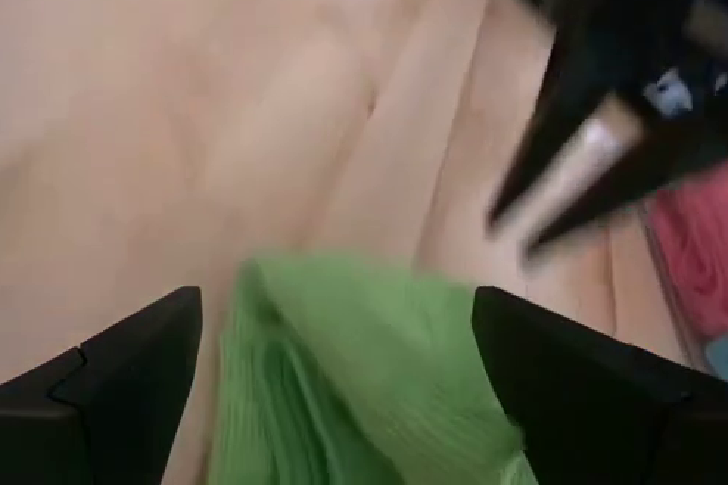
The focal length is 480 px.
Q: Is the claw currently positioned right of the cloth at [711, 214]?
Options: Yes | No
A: No
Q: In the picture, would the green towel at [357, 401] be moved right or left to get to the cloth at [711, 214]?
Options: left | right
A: right
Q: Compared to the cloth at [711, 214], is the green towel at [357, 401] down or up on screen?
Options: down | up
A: down
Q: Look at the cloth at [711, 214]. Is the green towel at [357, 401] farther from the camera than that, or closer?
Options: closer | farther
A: closer
